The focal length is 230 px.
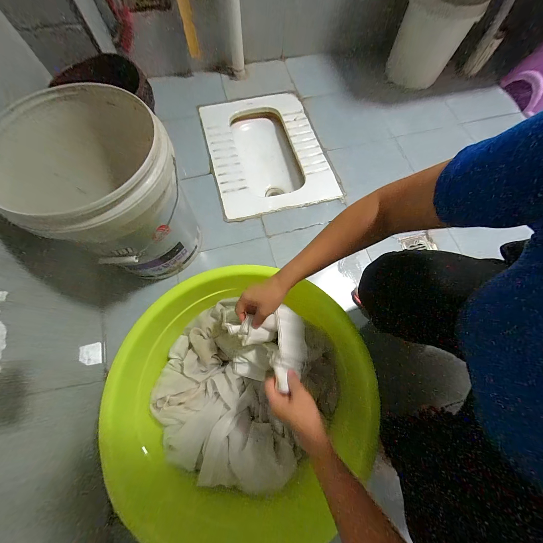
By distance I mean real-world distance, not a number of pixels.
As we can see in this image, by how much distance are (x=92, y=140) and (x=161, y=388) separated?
0.59 m

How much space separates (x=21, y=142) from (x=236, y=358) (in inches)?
25.67

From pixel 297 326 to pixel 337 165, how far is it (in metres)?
0.69

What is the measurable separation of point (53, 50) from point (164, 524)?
1157 millimetres

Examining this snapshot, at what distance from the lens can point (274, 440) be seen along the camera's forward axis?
0.47 m

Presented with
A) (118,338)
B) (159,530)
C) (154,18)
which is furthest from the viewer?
(154,18)

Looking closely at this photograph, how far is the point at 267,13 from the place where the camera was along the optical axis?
0.89 meters

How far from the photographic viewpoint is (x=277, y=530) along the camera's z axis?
1.332ft

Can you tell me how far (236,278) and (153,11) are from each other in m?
1.00

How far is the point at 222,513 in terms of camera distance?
1.343 ft

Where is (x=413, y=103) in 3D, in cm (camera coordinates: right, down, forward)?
(62.8, -74.2, 101.8)

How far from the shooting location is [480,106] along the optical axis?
99.5cm

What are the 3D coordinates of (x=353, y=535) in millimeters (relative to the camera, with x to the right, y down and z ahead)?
(91, 294, 257)

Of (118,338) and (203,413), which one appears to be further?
(118,338)

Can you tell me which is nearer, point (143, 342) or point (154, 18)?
point (143, 342)

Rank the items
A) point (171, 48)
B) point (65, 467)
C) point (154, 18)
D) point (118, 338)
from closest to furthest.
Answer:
point (65, 467)
point (118, 338)
point (154, 18)
point (171, 48)

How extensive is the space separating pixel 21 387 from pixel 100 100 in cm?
58.1

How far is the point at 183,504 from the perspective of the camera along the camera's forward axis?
40.2 centimetres

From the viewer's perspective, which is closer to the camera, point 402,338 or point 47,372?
point 402,338

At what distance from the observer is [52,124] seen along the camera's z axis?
0.50 metres

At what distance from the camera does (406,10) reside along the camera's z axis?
725 mm

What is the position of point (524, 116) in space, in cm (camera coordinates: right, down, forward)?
(109.1, -66.8, 99.3)

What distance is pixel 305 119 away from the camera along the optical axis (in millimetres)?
957
